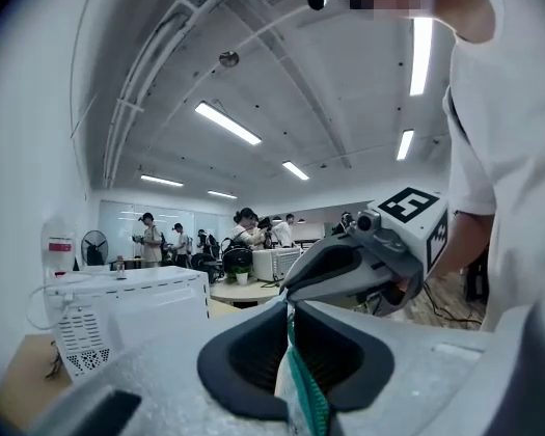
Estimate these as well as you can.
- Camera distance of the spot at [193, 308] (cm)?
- 41.2 cm
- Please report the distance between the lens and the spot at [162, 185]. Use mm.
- 4870 mm
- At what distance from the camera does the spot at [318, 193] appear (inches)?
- 214.7 in
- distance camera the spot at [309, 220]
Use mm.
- 5955 mm
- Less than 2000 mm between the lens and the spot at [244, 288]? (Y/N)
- Y
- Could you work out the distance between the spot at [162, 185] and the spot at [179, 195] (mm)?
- 679 mm
